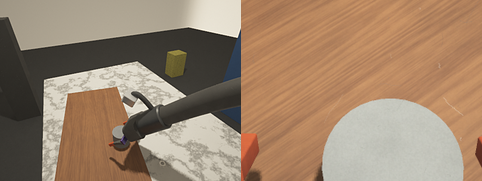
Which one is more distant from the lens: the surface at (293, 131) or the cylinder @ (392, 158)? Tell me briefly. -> The surface at (293, 131) lies farther out.
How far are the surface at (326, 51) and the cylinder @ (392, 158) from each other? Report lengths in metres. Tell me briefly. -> About 0.099 metres apart.
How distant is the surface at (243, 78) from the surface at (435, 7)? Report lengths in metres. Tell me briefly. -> Looks like 0.131 metres.
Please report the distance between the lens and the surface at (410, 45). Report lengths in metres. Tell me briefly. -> That's 0.218 metres.
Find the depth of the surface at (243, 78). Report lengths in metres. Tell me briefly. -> Maybe 0.209 metres.
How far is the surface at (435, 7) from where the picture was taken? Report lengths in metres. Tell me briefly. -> Maybe 0.230 metres.
